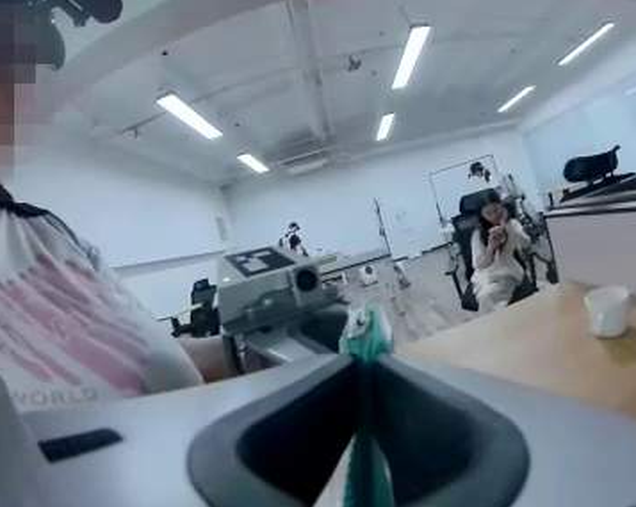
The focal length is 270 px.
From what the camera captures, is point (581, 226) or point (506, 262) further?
point (506, 262)

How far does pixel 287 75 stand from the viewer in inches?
125.06

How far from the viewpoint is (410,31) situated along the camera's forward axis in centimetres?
190.6

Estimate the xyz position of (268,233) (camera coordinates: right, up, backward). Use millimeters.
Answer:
(-1065, 406, -5717)

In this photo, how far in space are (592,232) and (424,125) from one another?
500.5cm

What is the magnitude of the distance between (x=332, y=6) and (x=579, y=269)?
312.4 cm

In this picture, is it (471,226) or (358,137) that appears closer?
(471,226)

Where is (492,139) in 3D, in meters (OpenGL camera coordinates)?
(3.621, 2.359, -4.522)

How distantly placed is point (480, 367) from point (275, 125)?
15.998 feet

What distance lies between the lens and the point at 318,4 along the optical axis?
2.060 m

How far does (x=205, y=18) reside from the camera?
2.785 feet

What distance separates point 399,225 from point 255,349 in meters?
5.357

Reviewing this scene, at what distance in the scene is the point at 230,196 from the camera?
5843 mm

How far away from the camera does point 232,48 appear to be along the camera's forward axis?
2.421 m

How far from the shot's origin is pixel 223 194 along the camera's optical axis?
5850 mm

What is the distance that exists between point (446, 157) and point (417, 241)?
1883 mm

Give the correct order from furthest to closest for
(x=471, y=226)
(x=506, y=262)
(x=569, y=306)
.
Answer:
(x=471, y=226), (x=506, y=262), (x=569, y=306)

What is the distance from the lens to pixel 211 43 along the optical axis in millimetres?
2262

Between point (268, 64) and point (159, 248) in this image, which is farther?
point (159, 248)

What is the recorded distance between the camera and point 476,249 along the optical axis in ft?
5.418

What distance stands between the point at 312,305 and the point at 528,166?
6.368 metres

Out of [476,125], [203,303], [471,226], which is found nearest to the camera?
[471,226]

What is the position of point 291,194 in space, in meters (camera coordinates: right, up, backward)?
(-0.579, 1.226, -5.569)
